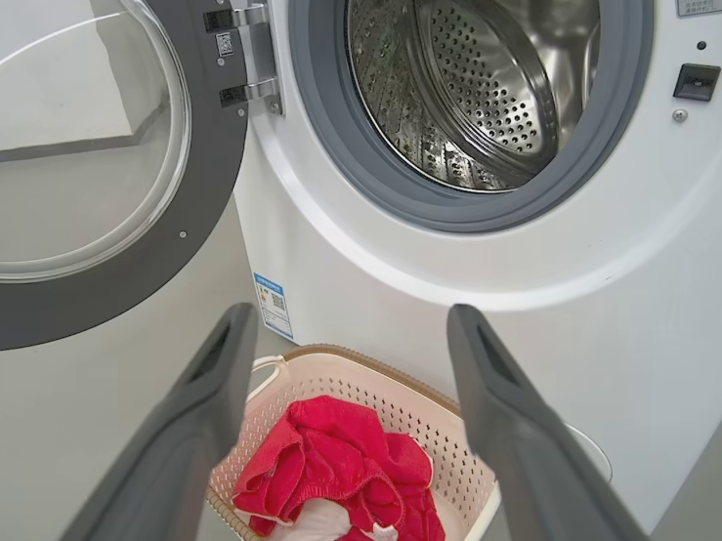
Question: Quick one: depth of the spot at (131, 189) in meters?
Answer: 0.438 m

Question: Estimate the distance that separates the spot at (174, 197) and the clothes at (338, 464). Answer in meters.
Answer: 0.302 m

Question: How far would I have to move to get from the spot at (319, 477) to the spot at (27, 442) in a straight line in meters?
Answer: 0.449 m

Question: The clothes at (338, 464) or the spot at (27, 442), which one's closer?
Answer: the clothes at (338, 464)

